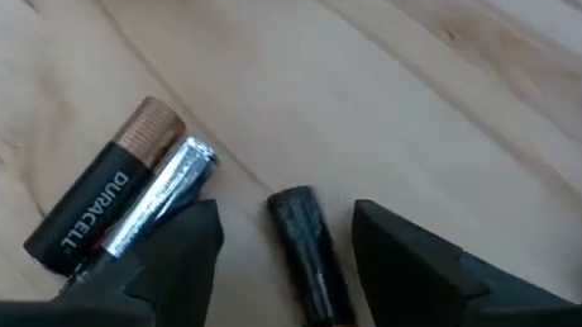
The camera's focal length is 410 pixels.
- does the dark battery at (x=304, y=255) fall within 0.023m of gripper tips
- Yes.
